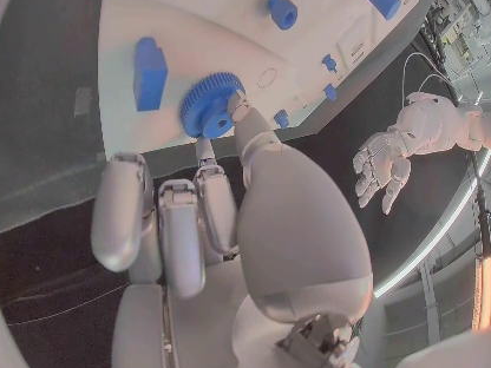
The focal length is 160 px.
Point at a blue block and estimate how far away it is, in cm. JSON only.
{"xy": [150, 72], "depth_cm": 5.6}
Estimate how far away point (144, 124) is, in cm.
11.1
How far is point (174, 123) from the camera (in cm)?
13.5
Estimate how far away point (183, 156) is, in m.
0.204
